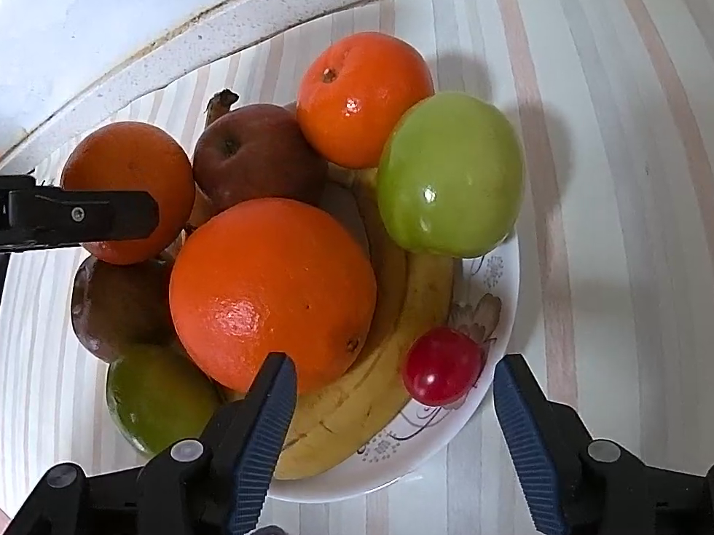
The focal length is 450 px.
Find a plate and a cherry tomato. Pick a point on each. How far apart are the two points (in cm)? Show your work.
Plate: pixel (418, 432), depth: about 17.3 cm
Cherry tomato: pixel (442, 363), depth: about 15.8 cm
Gap in the image plane: about 3.4 cm
Depth gap = 17.3 - 15.8 = 1.5 cm
Total distance = sqrt(gap in the image plane^2 + depth gap^2) = sqrt(3.4^2 + 1.5^2) = 3.7 cm
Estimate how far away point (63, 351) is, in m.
0.323
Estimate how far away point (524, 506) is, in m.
0.165
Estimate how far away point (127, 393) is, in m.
0.164
